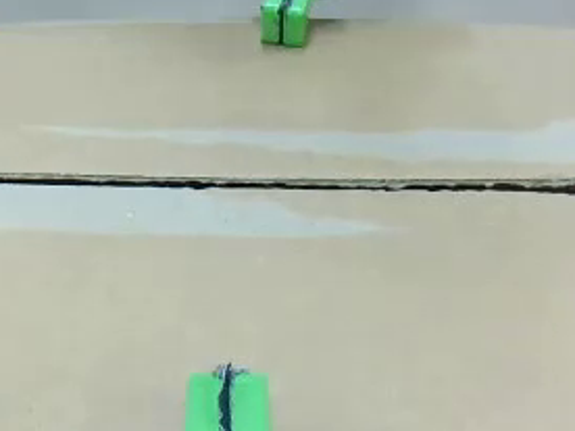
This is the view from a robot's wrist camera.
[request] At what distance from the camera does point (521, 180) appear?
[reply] 236 mm.
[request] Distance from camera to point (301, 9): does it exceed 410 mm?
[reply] No.
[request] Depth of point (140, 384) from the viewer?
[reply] 164 mm.
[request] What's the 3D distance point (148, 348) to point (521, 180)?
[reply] 133 mm.
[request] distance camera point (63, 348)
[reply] 170 mm.
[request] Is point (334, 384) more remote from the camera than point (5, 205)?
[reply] No.
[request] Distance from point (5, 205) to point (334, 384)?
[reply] 117 mm.
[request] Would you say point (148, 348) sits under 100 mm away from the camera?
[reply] No.
